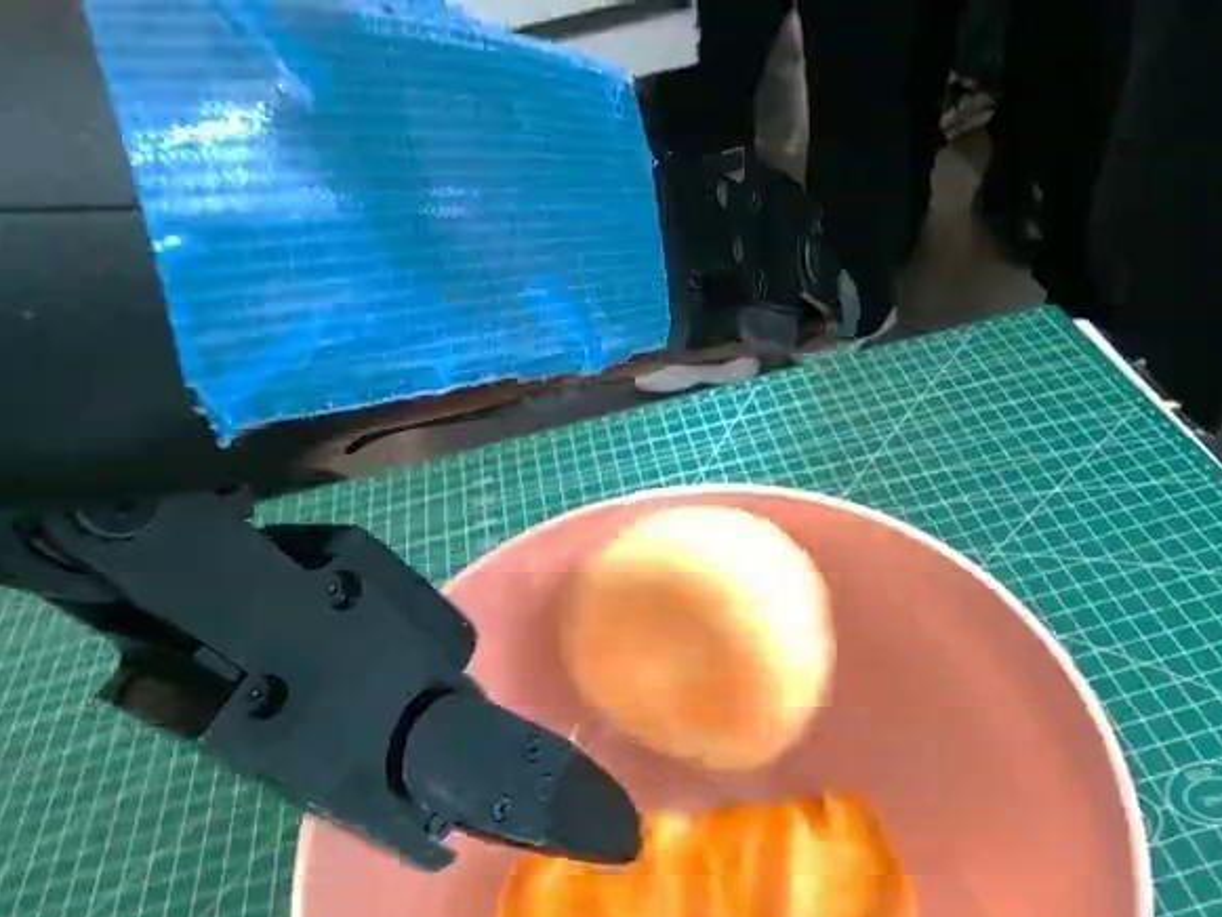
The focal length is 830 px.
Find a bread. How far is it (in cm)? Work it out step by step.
Pixel: (711, 915)
Endpoints: (499, 902), (915, 902)
Size in the image = 915 - 499 = 416 px
True size ~ 11.0 cm
Distance = focal length * true size / size in the image = 830 * 11.0 / 416 = 21.9 cm
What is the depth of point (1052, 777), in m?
0.20
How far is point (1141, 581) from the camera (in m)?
0.33
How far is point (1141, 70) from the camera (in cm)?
50.9
